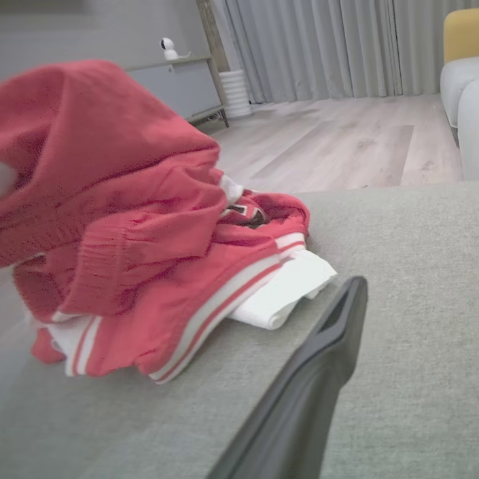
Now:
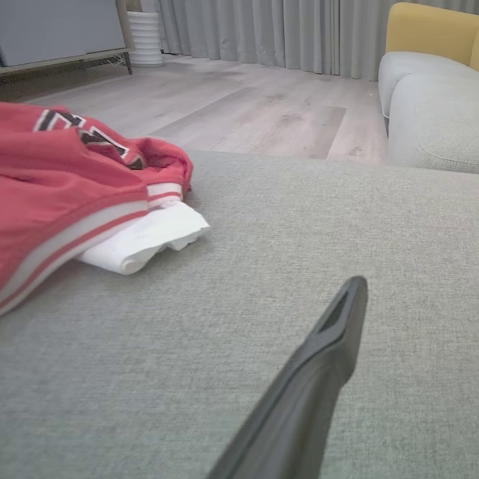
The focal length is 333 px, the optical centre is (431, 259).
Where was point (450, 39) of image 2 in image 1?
out of view
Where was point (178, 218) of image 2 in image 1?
[307, 267]
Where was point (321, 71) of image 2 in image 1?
[385, 93]
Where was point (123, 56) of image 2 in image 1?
[220, 112]
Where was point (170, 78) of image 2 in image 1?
[260, 125]
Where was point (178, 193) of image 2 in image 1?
[302, 241]
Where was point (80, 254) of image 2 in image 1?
[230, 313]
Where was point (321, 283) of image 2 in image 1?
[451, 323]
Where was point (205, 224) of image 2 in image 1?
[333, 271]
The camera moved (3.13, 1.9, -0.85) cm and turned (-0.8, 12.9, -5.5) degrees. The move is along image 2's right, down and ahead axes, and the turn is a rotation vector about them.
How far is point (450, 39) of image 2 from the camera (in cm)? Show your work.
In image 1: out of view, so can't triangulate
Estimated depth ≈ 244.9 cm
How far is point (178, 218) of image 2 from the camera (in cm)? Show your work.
In image 1: (307, 267)
Lens distortion: too large to triangulate
Estimated depth ≈ 20.7 cm
